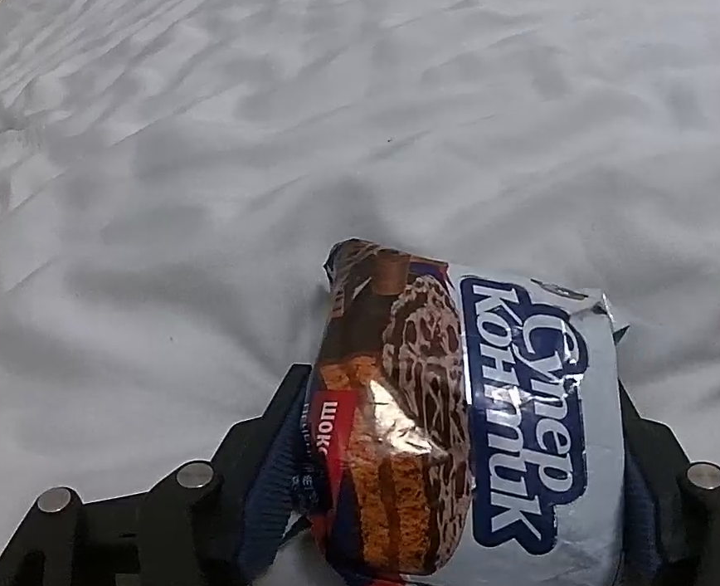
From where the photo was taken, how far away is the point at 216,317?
4.73 inches

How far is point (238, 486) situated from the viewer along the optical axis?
3.10 inches

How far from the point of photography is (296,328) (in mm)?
117

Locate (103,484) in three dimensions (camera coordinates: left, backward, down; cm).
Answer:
(5.8, -9.8, 4.3)

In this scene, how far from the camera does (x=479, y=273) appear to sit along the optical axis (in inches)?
3.79

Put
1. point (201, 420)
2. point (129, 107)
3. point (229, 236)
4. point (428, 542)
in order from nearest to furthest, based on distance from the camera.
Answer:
point (428, 542), point (201, 420), point (229, 236), point (129, 107)

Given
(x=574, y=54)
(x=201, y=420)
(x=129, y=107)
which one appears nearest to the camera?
(x=201, y=420)

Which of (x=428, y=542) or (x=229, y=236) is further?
(x=229, y=236)

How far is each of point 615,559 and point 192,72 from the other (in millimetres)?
226

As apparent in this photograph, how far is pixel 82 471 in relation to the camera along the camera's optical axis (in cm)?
10.0

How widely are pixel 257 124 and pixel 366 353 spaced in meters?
0.11

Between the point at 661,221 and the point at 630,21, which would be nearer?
the point at 661,221

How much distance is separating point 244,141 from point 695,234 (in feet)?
0.46

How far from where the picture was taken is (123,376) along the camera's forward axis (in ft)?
0.37

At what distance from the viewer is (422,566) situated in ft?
0.25

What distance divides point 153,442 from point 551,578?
84 millimetres

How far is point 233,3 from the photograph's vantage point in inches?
9.88

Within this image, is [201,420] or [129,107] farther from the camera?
[129,107]

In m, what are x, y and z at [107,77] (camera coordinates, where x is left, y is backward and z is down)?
(0.133, -0.220, -0.103)

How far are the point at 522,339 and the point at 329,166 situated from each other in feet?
0.27

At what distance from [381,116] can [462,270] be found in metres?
0.08

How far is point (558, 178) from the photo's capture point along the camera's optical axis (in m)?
0.13

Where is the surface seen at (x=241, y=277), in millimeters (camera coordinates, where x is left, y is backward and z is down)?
(30, -126, -3)
